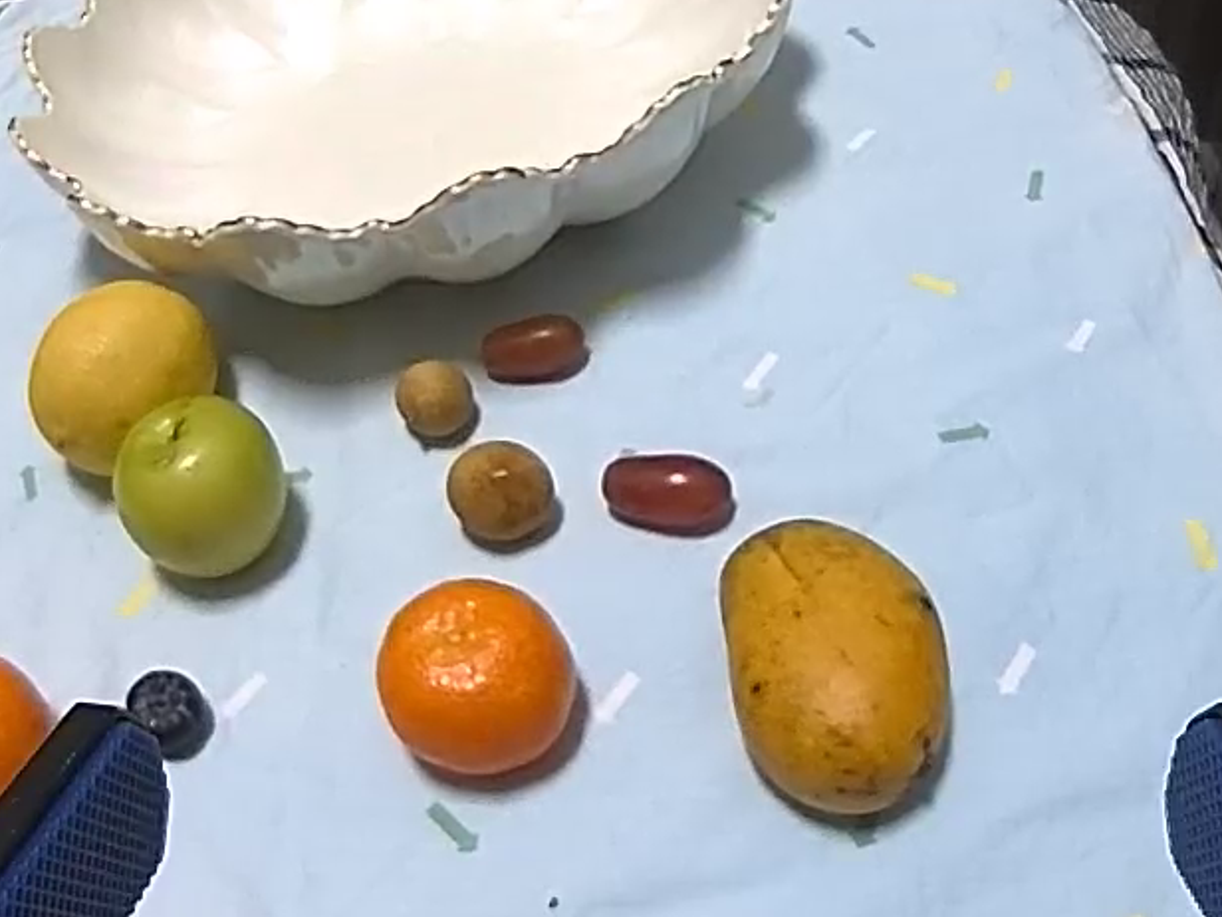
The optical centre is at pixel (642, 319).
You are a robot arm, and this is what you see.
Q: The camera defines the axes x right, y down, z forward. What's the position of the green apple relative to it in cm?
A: (-11.8, 2.9, 29.6)
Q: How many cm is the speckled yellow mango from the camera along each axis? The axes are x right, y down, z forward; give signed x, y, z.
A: (3.5, 5.7, 25.9)
